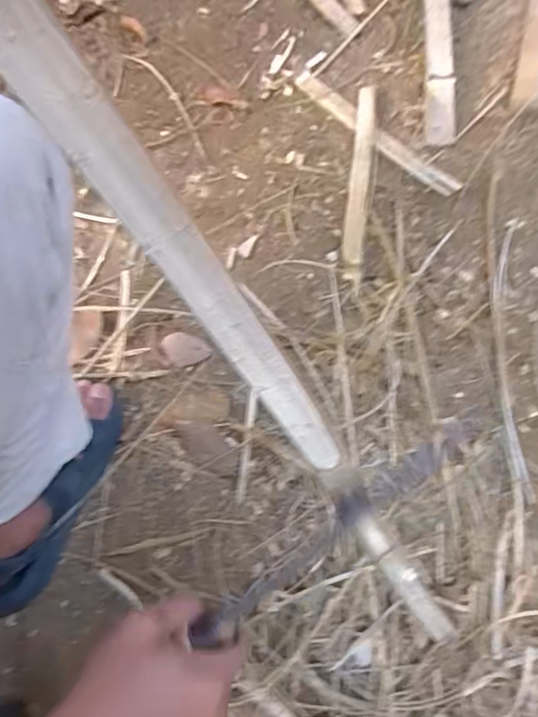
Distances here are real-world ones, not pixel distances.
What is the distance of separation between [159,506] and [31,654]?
0.656ft

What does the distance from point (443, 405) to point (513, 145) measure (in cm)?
42.0

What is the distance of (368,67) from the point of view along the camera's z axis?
34.54 inches

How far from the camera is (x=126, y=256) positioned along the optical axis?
76.1 cm

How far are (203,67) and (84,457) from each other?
652 millimetres

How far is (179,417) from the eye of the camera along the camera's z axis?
2.184 feet

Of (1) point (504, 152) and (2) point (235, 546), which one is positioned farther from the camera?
(1) point (504, 152)

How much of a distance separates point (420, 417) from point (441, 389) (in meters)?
0.048

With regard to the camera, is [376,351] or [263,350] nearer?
[263,350]

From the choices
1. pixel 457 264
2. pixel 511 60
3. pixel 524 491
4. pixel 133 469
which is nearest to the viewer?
pixel 524 491

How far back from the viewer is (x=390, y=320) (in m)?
0.698

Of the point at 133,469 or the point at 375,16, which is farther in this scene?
the point at 375,16

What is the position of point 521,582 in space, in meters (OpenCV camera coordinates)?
(0.274, 0.243, 0.553)

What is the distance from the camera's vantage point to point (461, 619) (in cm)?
55.0

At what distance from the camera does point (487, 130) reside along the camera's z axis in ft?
2.636

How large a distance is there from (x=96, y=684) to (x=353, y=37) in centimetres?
95.4

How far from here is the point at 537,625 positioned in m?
0.537

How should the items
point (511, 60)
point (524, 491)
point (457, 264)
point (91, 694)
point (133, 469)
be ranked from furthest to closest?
point (511, 60) > point (457, 264) > point (133, 469) > point (524, 491) > point (91, 694)

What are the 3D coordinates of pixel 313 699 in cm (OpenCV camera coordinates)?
(4.7, 36.0, 54.5)

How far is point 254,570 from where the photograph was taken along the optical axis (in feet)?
1.948

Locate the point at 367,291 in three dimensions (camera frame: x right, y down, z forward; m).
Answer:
(0.132, -0.088, 0.710)

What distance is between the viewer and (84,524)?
630 mm

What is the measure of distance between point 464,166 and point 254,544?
23.74 inches
